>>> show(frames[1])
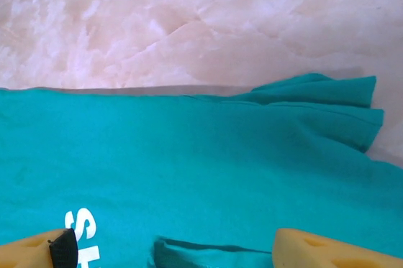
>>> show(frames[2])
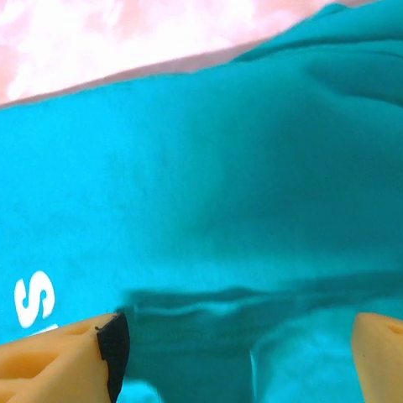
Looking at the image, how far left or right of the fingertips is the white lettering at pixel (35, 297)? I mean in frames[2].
Left 11.5 centimeters.
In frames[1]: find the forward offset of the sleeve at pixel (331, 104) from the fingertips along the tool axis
10.1 centimeters.
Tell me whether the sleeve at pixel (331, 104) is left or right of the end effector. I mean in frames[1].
Right.
